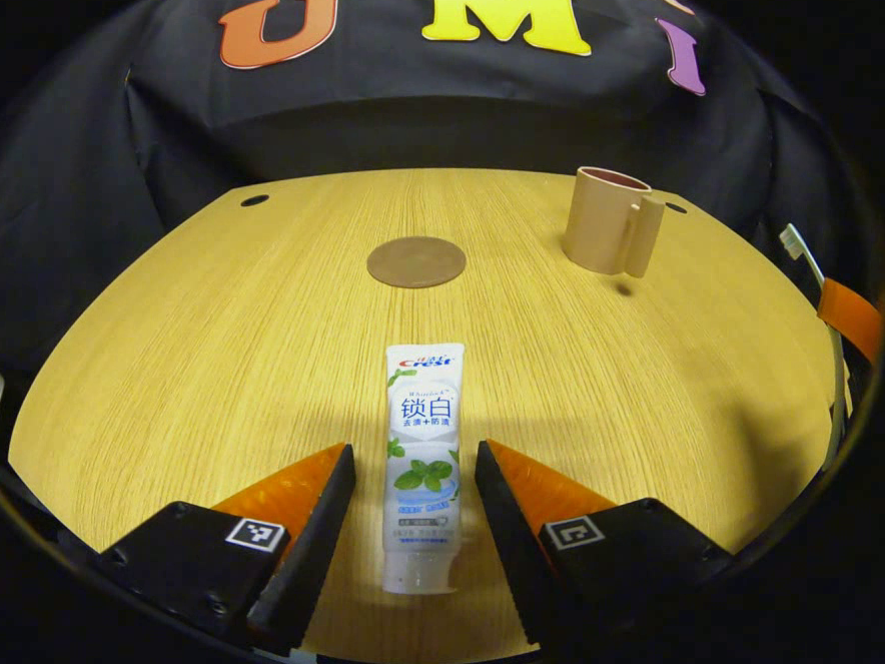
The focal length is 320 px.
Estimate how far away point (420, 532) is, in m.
0.109
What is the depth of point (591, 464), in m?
0.138
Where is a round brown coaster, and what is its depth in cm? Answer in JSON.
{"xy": [415, 261], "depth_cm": 28.9}
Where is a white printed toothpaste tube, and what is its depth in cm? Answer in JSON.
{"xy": [428, 520], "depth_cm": 11.3}
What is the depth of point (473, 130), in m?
0.503
